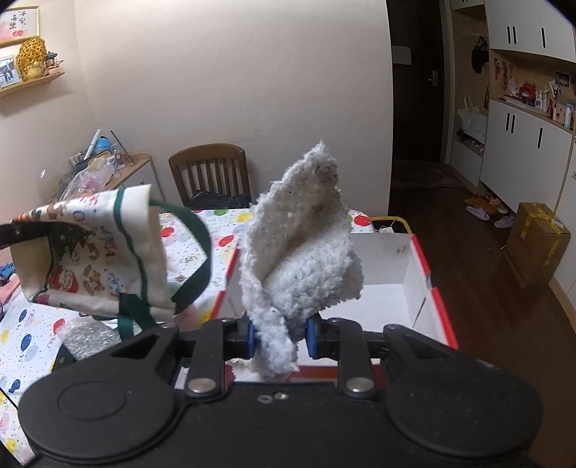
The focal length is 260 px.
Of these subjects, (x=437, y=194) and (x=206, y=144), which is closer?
(x=206, y=144)

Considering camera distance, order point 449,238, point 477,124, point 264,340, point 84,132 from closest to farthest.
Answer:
point 264,340 → point 84,132 → point 449,238 → point 477,124

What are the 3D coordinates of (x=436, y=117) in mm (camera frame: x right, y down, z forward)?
(1675, -1388, 2309)

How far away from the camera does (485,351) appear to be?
0.921m

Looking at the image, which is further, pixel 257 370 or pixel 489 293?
pixel 489 293

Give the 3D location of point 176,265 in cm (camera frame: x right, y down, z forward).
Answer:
(-22.3, 4.2, 54.1)

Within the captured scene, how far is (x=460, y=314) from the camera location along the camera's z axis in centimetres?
112.0

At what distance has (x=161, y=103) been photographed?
1.119m

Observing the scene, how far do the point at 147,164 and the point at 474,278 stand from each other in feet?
6.452

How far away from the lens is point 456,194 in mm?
2067

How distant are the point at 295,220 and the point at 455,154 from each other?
3019mm

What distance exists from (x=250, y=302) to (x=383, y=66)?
4.190ft

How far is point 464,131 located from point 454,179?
1.760 ft

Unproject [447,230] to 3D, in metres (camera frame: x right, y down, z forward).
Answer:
(1.196, -0.111, 1.678)

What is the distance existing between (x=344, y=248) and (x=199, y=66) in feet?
4.252

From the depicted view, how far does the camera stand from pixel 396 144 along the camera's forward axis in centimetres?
254.0

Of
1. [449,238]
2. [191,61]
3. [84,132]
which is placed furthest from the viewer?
[449,238]

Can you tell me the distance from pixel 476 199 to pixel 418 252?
7.197ft

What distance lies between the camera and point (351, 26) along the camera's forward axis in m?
0.852

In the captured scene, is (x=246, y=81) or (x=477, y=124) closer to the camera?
(x=246, y=81)

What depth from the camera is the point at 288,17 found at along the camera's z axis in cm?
85.4

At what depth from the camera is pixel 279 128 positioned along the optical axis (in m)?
1.188

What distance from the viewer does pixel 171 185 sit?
1.400m
